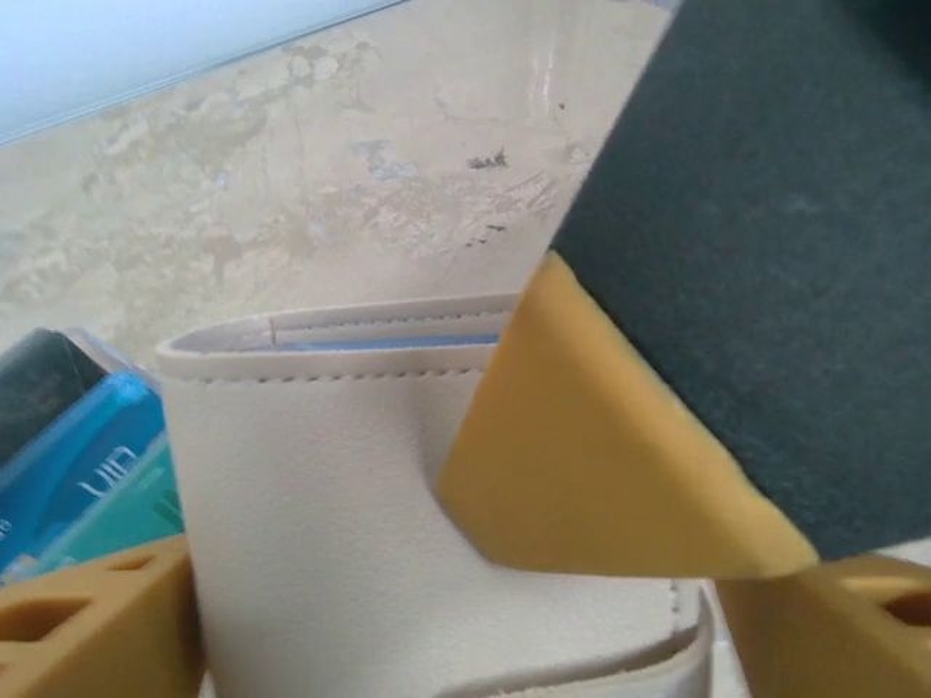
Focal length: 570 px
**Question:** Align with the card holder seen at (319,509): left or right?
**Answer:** It's left for the card holder seen at (319,509).

